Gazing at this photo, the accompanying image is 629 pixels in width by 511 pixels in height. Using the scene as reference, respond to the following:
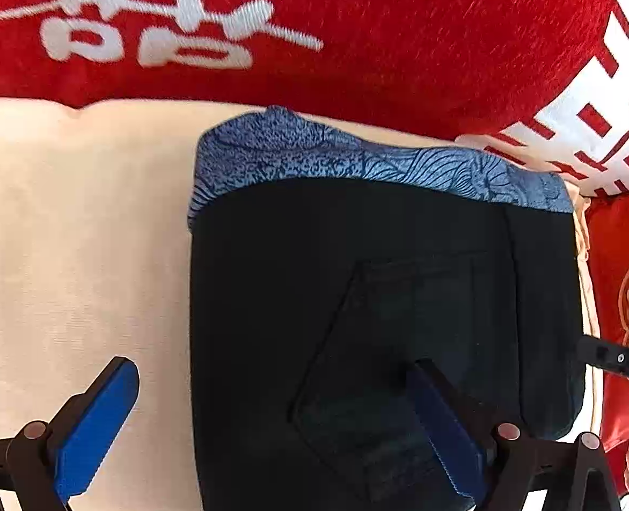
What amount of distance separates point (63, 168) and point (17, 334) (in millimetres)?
104

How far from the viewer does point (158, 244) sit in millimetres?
165

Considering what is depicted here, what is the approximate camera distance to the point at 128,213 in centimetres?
16.3

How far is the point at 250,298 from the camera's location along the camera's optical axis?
105 mm

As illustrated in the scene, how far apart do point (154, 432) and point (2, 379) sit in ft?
0.319

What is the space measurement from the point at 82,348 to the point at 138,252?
0.063 metres

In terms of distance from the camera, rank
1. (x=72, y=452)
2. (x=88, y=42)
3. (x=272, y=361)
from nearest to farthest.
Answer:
(x=72, y=452), (x=272, y=361), (x=88, y=42)

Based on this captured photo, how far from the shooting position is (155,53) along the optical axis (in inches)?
5.74

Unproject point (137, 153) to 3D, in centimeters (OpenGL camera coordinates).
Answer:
(-10.4, 6.2, -17.0)

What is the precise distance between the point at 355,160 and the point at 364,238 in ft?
0.098

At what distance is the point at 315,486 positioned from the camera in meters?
0.086

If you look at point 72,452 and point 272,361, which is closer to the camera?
point 72,452

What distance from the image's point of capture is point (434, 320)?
0.126m

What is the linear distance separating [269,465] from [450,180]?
0.456 feet

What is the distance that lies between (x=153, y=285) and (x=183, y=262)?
21 mm

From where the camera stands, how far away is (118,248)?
6.20 inches

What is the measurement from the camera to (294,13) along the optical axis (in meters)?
0.137

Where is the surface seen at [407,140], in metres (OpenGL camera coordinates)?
(0.073, 0.086, -0.235)

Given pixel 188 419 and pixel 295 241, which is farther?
pixel 188 419

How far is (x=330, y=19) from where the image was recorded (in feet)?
0.467

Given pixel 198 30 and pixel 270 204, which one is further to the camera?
pixel 198 30

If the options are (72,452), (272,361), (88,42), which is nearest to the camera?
(72,452)

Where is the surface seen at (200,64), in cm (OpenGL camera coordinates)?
(-6.2, 11.2, -16.0)
